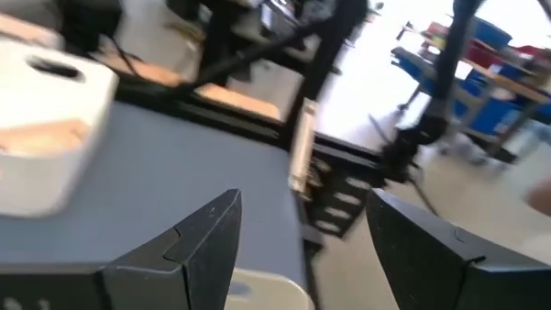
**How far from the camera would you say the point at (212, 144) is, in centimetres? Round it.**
about 48 cm

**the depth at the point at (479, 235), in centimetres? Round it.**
about 211 cm

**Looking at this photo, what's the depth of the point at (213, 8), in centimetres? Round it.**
about 89 cm

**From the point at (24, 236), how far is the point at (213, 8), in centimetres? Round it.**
about 81 cm

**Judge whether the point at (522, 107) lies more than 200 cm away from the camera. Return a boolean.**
true

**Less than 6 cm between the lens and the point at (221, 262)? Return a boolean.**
false

